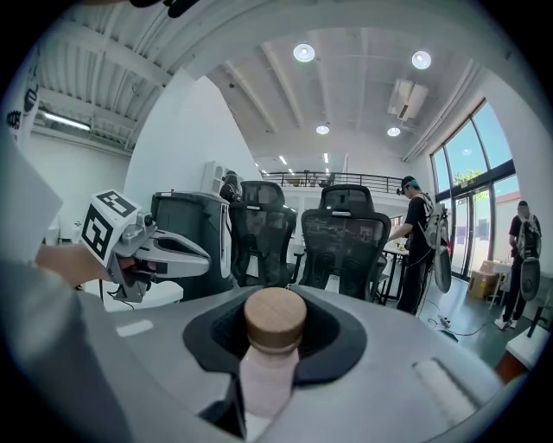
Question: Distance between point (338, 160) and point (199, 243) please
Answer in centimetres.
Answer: 616.8 centimetres

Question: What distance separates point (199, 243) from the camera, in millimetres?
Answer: 897 millimetres

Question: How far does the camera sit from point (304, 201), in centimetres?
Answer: 550.8 centimetres

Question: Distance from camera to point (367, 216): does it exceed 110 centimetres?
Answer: no

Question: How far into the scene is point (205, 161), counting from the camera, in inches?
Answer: 84.9 inches

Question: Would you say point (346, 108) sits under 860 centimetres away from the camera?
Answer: yes

